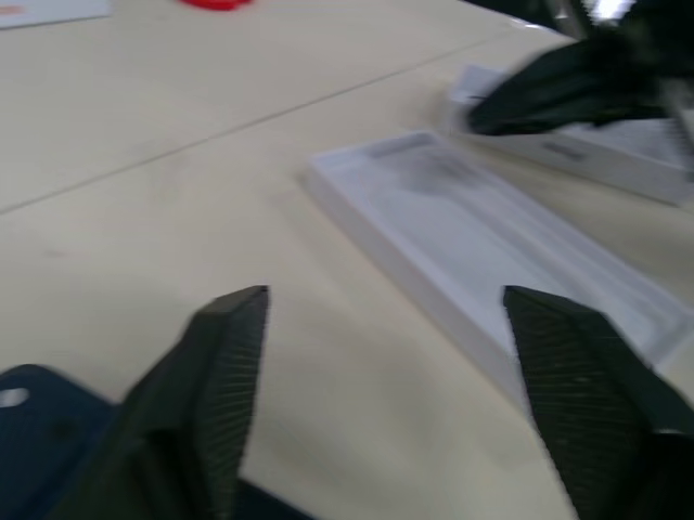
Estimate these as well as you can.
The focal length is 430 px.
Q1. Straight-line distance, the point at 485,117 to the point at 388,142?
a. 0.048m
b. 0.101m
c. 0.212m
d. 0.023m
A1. b

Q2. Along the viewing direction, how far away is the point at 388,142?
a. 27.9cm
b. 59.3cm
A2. a

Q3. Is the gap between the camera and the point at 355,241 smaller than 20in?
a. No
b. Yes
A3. b

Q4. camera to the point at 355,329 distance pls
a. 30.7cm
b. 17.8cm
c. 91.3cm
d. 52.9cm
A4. b

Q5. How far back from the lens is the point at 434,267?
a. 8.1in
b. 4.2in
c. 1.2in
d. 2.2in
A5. a

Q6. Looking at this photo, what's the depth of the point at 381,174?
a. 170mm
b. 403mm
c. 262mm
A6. c

